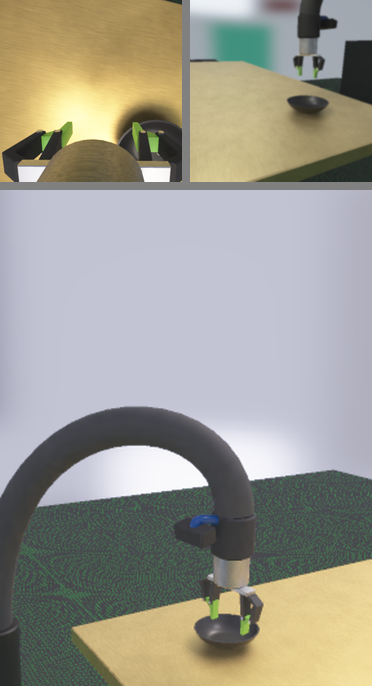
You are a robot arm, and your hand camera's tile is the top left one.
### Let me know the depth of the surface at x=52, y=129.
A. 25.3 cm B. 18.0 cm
A

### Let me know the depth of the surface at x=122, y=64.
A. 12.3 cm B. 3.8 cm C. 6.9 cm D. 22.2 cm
D

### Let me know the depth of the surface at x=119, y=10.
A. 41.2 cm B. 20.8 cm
B

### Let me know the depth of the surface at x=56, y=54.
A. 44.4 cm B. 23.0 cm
B

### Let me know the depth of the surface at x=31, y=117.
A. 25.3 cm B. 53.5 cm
A

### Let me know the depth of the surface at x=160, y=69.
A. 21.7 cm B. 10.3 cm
A

